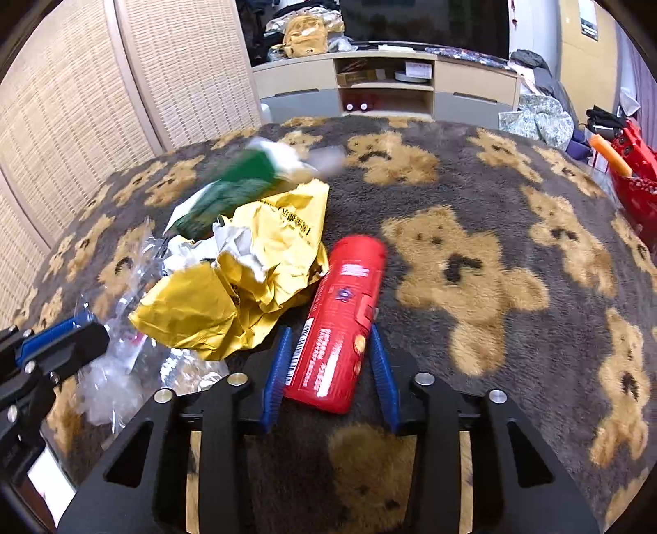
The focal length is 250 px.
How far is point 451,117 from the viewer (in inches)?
41.14

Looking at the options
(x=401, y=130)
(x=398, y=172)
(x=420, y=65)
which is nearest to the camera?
(x=398, y=172)

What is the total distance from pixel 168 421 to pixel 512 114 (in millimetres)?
1579

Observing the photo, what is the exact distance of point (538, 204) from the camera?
0.178 meters

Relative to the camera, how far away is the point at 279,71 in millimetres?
1035

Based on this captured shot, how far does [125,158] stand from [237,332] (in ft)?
2.361

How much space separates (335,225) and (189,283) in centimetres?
12.3

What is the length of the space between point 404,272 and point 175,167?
1.288ft

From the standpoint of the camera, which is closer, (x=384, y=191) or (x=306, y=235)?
(x=306, y=235)

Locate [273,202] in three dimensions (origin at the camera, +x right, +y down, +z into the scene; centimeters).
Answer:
(-2.8, -3.5, 12.5)

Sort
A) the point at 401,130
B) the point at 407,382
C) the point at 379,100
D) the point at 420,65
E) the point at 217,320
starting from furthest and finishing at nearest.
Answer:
the point at 379,100 > the point at 420,65 > the point at 401,130 > the point at 217,320 > the point at 407,382

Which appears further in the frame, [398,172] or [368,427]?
[398,172]

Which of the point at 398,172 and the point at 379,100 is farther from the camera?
the point at 379,100

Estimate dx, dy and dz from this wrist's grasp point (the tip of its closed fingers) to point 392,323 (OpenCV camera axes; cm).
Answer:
(3.4, -0.7, 0.5)

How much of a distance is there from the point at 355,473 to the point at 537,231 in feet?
0.719

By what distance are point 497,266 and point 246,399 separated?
0.543ft

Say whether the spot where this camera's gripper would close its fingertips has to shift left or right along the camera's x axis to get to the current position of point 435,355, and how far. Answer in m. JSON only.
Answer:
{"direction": "right", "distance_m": 0.056}

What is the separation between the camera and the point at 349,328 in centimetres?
10.8

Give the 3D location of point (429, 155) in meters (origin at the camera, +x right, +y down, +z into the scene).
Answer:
(0.112, -0.126, 0.241)

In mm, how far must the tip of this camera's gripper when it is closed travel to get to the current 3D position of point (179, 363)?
97

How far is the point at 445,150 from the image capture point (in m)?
0.246

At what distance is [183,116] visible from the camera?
563mm

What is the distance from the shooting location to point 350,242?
13.7 centimetres

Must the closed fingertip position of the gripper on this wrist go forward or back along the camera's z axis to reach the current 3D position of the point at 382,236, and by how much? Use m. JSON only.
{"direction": "forward", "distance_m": 0.045}

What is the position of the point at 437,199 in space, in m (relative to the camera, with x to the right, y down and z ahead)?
(0.092, -0.060, 0.193)

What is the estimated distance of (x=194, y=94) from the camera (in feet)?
1.848

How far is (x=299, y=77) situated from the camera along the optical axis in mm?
1052
